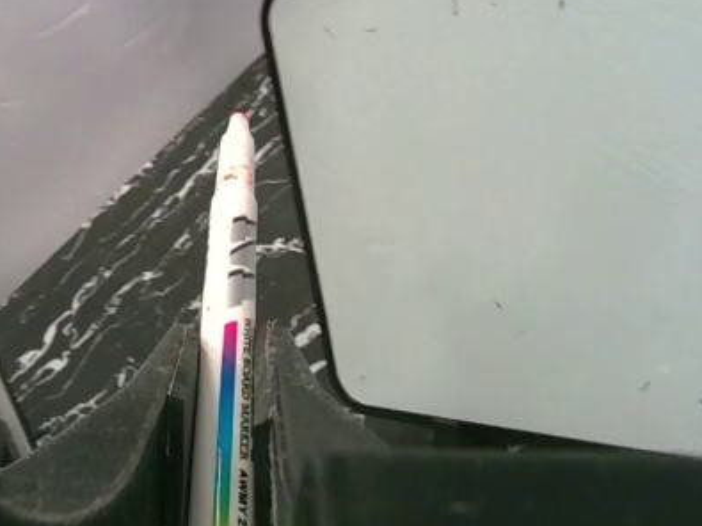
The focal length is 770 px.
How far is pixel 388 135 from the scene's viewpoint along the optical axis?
0.32 meters

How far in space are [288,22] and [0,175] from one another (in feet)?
1.61

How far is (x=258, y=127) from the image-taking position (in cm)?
67.7

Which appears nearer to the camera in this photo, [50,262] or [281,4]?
[281,4]

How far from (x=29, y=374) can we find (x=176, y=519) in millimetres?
562

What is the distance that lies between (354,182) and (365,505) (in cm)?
31.2

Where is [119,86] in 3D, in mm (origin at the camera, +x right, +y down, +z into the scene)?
(-234, -179, 756)

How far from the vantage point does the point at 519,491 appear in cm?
3.4

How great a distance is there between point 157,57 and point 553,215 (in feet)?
1.91

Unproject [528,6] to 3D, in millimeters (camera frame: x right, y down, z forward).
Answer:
(61, -90, 275)

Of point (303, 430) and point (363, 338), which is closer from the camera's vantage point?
point (303, 430)

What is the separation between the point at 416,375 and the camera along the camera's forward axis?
35.7 cm

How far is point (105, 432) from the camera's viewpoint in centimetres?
8.9

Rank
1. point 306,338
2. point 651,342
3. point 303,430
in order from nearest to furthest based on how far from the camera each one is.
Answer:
point 303,430 < point 651,342 < point 306,338

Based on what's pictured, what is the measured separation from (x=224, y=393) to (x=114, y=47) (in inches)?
27.30

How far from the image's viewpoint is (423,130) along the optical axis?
31.3cm

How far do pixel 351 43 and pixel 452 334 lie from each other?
0.429ft

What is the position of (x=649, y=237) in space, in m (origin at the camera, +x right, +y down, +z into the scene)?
(0.101, -0.009, 0.274)

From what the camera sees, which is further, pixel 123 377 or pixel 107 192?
pixel 107 192

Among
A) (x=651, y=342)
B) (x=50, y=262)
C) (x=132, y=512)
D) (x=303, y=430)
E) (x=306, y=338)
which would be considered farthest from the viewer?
(x=50, y=262)

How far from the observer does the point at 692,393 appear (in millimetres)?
283

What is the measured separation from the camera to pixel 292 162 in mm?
362

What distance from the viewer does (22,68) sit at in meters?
0.70
